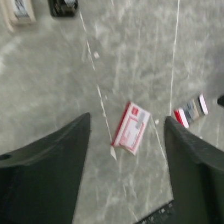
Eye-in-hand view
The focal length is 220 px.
1. Hey, how wide's the red-and-white staple box sleeve at [131, 135] in cm?
4.0
2. I'm curious how long the red-and-white staple box sleeve at [131, 135] is. Use cm.
6.4
3. Camera-to-red-and-white staple box sleeve at [131, 135] range in cm?
31.2
